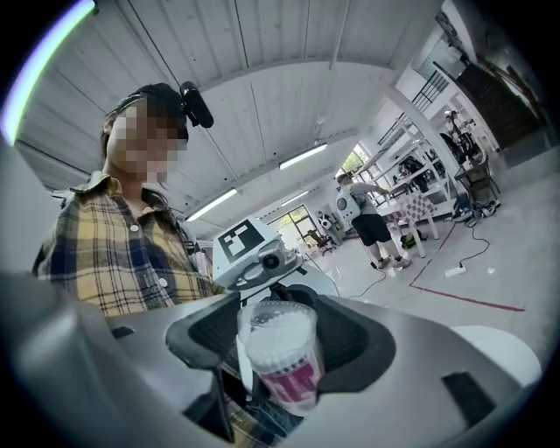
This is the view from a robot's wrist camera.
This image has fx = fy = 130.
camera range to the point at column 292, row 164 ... 331.4 centimetres.
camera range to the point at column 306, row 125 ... 215.9 centimetres.
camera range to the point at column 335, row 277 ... 264.9 centimetres.
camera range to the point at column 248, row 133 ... 177.9 centimetres.
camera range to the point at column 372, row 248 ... 182.2 centimetres.
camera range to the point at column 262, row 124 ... 174.2 centimetres.
